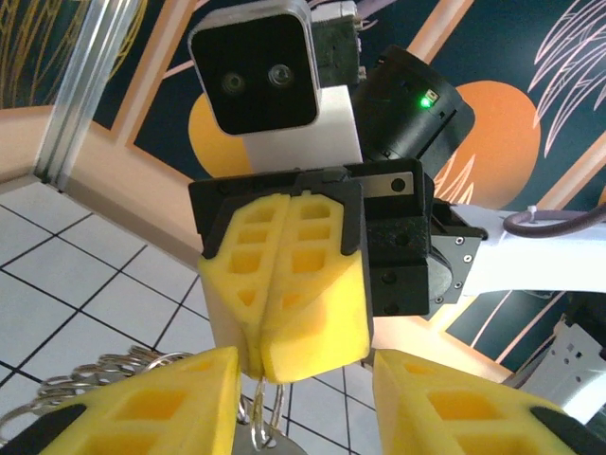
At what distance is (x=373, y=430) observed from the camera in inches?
22.69

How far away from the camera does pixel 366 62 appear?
58.8 cm

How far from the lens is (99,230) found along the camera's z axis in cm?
58.8

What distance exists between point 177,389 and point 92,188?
724 mm

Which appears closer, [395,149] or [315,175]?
[315,175]

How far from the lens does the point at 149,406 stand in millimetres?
72

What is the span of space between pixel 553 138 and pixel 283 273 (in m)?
0.690

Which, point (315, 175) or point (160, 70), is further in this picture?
point (160, 70)

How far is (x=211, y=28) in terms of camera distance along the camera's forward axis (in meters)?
0.129

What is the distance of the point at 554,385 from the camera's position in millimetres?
391

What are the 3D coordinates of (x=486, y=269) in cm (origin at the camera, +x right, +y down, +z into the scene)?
(13.3, 2.9, 26.7)

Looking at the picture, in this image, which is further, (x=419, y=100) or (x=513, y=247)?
(x=513, y=247)

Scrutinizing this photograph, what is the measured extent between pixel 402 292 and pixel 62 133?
669 mm

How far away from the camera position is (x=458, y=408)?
0.072 m

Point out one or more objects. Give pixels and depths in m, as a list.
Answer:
- green light [424, 99]: 0.205 m

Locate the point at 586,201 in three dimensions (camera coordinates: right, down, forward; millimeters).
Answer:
(507, -50, 659)

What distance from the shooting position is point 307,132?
159mm

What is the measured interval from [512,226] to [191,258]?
57.6 centimetres
